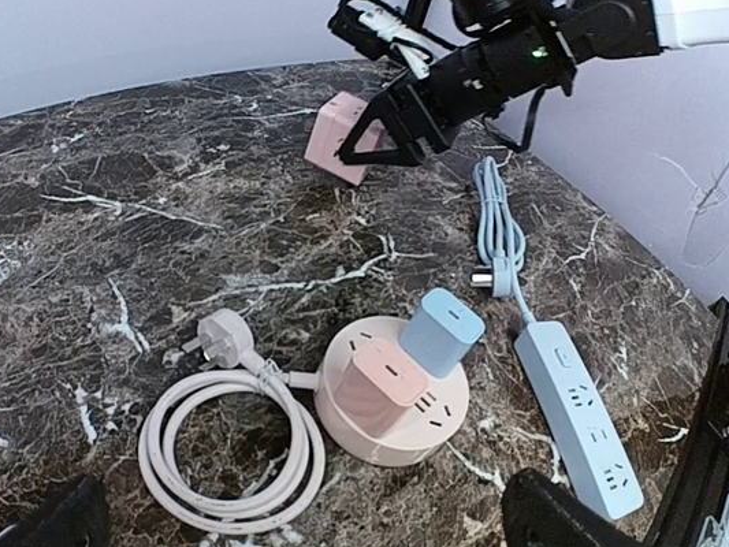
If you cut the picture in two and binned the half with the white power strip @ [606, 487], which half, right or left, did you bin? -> Right.
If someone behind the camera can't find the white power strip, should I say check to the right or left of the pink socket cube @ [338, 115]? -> Right.
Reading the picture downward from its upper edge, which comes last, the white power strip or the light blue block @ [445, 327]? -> The white power strip.
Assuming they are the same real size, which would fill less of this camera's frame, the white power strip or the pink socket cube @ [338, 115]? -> The pink socket cube.
